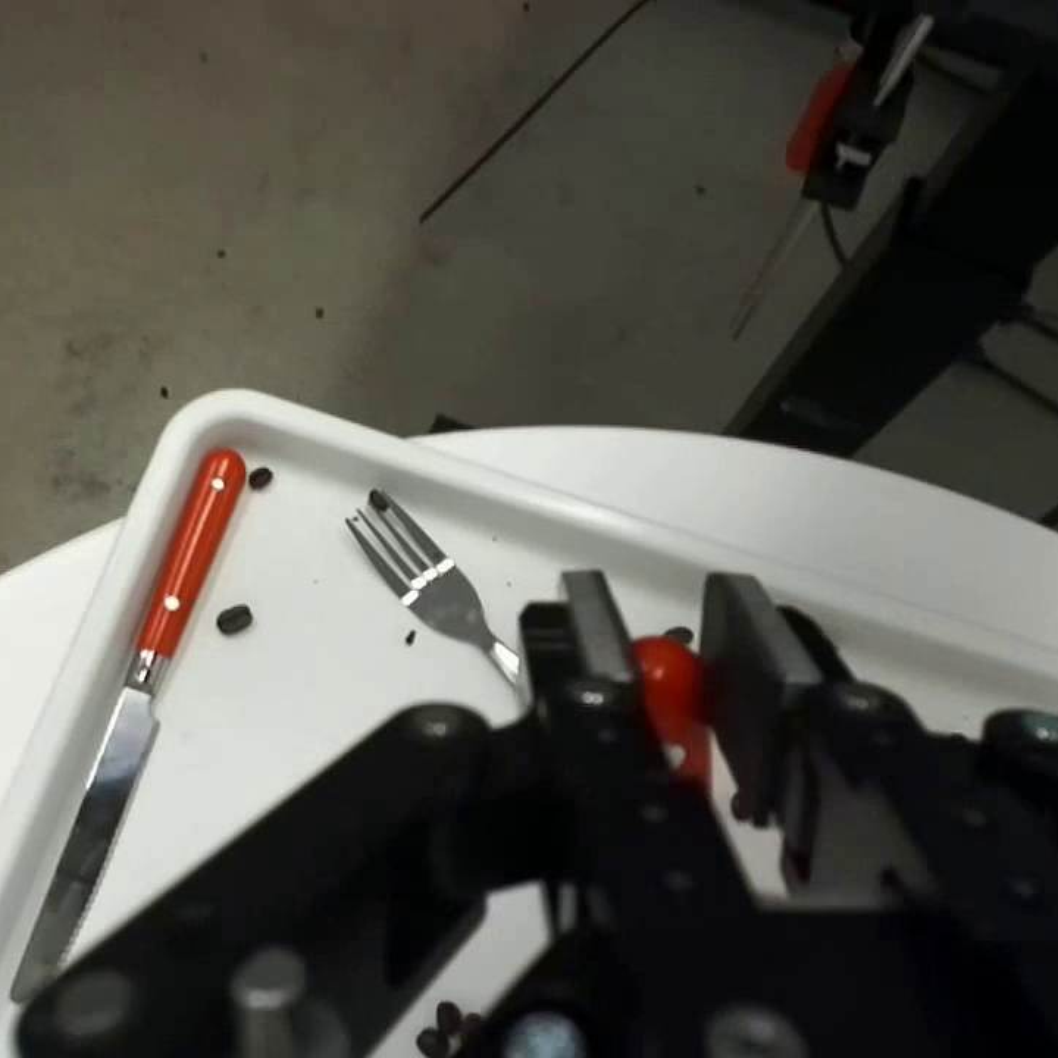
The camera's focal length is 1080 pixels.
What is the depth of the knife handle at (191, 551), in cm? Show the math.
True size ≈ 8.6 cm
Edge pixels: (151, 657), (230, 450)
Apparent size = √((230 - 151)² + (657 - 450)²) = 222 px
Distance from the camera = focal length · true size / apparent size = 1080 · 8.6 / 222 = 41.8 cm
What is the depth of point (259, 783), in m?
0.40
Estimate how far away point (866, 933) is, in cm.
9.4
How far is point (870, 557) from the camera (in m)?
0.45
